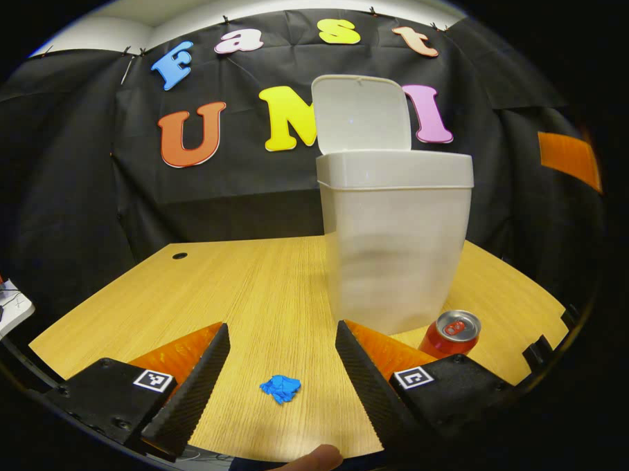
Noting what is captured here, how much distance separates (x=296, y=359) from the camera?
0.253m

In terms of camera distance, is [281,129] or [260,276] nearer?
[260,276]

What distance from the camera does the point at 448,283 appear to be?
0.866ft

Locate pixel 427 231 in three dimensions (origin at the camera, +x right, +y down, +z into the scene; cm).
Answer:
(12.6, -0.5, 22.3)

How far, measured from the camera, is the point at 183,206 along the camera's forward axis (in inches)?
27.99

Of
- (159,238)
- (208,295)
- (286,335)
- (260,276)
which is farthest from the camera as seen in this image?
(159,238)

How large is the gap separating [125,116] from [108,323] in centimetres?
95.4

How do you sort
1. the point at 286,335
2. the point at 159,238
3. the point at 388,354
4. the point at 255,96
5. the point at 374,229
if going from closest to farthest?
the point at 388,354, the point at 374,229, the point at 286,335, the point at 255,96, the point at 159,238

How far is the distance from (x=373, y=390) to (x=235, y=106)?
2.898 feet

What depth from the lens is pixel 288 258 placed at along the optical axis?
0.579 meters

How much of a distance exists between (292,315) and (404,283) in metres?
0.195

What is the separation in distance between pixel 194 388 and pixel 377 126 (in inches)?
18.01

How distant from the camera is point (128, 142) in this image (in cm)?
60.2

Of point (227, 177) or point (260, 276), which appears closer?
point (260, 276)

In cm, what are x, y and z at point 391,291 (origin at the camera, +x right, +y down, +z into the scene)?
(9.8, 7.8, 25.7)

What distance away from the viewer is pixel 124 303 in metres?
0.324

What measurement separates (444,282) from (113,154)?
1.180m

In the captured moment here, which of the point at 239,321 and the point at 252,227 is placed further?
the point at 252,227

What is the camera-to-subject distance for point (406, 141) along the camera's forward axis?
0.368 m

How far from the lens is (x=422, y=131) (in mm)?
649

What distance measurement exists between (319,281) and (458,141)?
808 millimetres

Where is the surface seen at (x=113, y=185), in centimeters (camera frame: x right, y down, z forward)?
(-84.9, -25.4, 63.2)

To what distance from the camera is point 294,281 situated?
463mm
